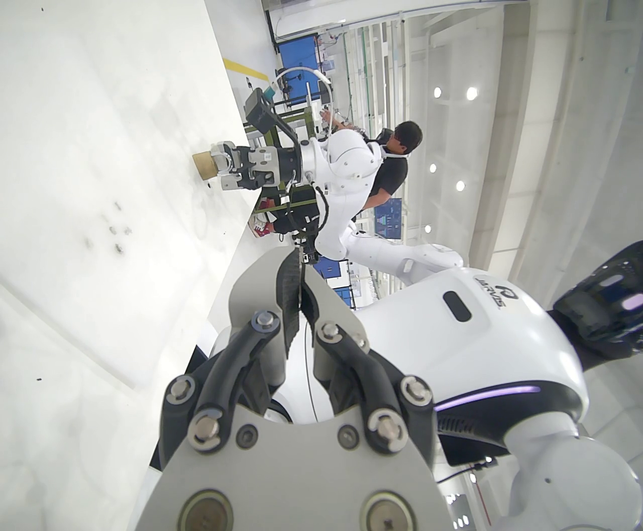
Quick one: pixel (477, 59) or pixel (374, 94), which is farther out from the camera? Pixel (374, 94), I'd say.
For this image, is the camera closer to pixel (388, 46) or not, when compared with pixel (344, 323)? no
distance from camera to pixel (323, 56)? Looks like 14.6 feet.
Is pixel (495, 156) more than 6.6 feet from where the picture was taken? yes
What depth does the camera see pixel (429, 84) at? Approximately 14.4 feet.
